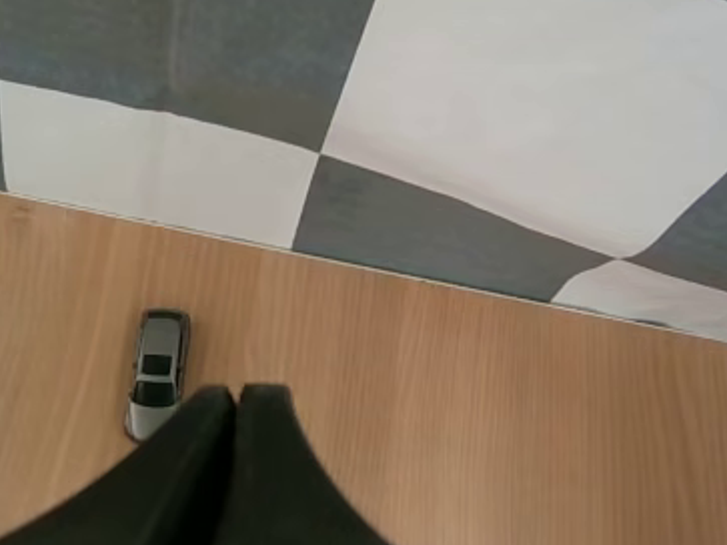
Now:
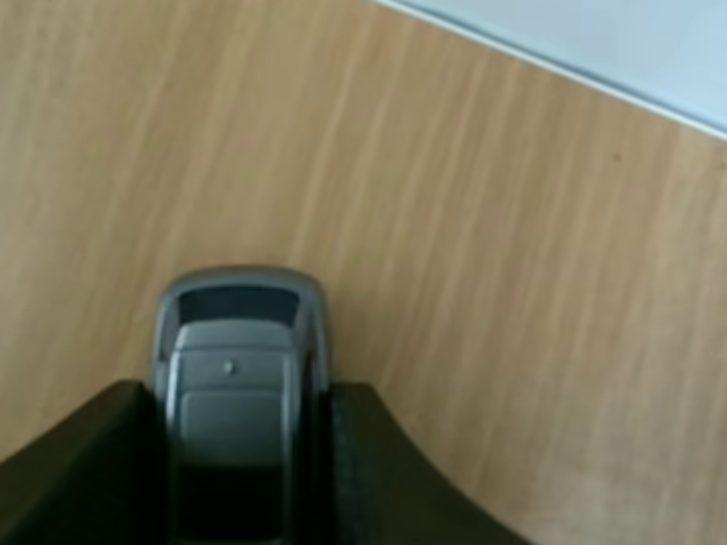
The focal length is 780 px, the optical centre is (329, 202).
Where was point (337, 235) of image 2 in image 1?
[152, 300]
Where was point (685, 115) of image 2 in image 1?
[262, 244]
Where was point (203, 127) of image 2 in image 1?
[104, 274]
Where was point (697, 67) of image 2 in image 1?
[257, 229]
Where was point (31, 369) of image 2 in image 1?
[59, 356]
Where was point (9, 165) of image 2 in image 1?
[43, 295]
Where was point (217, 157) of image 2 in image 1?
[110, 282]
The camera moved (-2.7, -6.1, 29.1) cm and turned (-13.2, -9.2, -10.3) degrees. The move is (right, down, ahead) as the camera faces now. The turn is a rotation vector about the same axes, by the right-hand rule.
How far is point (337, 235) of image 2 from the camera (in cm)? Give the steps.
Same point in image 1: (152, 300)
Lens distortion: small
With the camera's turn undone = (152, 300) rotated by (13.2, 9.2, 10.3) degrees = (282, 98)
Parallax in y = 98 - 235 = -137 px
Pixels from centre = 98 - 202 = -104 px
Depth = (focal length * move down - pixels from centre * move ahead) / parallax = (780 * (-6.1) - (-104) * 29.1) / (-137) = (-4758 - (-3026.4)) / (-137) = -1731.6 / (-137) = 12.6 cm
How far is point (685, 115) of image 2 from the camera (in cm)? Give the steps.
Same point in image 1: (262, 244)
Lens distortion: small
With the camera's turn undone = (262, 244) rotated by (13.2, 9.2, 10.3) degrees = (397, 62)
Parallax in x = 397 - 685 = -288 px
Pixels from centre = 397 - 329 = 68 px
Depth = (focal length * move right - pixels from centre * move ahead) / parallax = (780 * (-2.7) - 68 * 29.1) / (-288) = (-2106 - 1978.8) / (-288) = -4084.8 / (-288) = 14.2 cm
